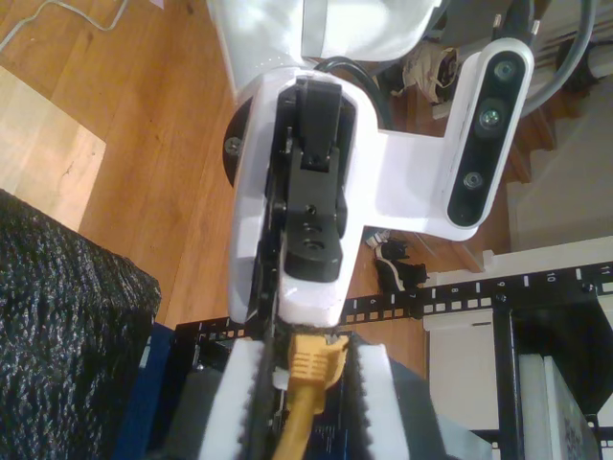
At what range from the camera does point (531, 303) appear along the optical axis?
1.773ft

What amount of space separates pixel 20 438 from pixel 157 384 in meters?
0.224

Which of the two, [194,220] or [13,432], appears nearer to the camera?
[13,432]

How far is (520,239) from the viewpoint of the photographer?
4947 millimetres

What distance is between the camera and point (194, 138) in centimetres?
241.4

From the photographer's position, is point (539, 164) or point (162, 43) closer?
point (162, 43)

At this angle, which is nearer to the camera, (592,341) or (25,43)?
(592,341)

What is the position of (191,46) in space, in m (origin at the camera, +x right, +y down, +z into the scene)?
(-0.521, -0.772, 2.498)

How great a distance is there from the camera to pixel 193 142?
2402mm

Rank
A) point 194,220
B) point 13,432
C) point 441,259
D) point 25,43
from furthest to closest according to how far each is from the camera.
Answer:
1. point 441,259
2. point 194,220
3. point 25,43
4. point 13,432

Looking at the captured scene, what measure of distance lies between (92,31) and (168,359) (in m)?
1.611

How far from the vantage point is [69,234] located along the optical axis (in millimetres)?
609

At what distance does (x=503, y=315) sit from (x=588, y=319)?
77 mm

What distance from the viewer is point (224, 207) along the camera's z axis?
251.3 centimetres

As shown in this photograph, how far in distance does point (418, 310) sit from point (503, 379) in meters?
0.106

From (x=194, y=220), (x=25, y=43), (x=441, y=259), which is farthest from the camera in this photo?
(x=441, y=259)

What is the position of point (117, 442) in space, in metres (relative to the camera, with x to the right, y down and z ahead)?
(-0.208, 0.227, 0.623)

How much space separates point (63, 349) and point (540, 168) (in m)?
5.293

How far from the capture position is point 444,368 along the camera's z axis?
4604 mm

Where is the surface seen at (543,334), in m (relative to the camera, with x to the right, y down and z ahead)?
(0.227, 0.106, 0.581)

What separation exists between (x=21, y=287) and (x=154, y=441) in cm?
27.6

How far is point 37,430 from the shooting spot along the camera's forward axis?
1.786ft

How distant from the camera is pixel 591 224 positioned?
15.157ft
